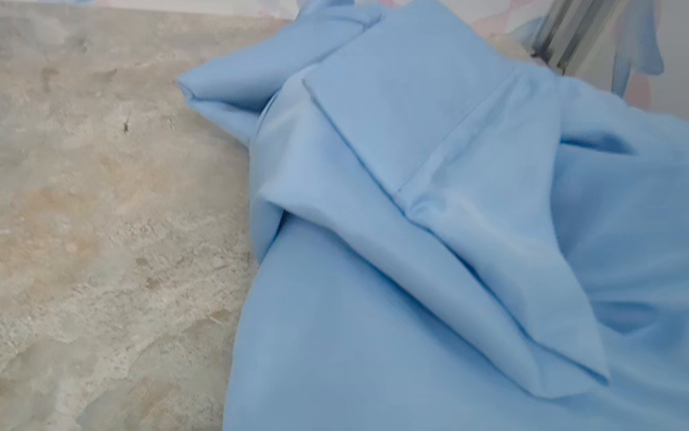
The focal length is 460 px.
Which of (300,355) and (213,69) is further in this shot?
(213,69)

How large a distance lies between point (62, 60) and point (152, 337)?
0.23 metres

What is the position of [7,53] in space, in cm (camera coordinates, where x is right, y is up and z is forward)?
(-23.5, 10.8, 29.1)

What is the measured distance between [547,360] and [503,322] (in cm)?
1.7

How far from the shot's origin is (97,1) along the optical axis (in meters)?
0.39

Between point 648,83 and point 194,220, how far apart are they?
0.38 metres

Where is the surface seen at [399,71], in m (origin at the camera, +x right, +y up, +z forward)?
(0.019, 0.053, 0.200)

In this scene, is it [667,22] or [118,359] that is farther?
[667,22]

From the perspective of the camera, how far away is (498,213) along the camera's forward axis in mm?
183

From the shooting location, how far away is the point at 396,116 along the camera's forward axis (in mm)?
188

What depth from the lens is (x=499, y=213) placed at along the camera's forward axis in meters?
0.18

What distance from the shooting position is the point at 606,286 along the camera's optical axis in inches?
7.70

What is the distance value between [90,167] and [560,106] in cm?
23.2

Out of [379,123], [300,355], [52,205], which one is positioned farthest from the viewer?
[52,205]

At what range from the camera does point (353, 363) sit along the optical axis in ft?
0.45

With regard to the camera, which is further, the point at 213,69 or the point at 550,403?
the point at 213,69

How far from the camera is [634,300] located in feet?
0.63

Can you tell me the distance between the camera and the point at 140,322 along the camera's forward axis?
17.7cm

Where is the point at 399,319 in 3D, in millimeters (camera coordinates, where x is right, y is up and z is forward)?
(16, -31, 148)

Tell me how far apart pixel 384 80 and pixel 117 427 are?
0.16 meters

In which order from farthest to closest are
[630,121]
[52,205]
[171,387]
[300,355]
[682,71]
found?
1. [682,71]
2. [630,121]
3. [52,205]
4. [171,387]
5. [300,355]

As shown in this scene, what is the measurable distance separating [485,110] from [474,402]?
118mm

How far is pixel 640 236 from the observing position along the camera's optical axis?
195 millimetres
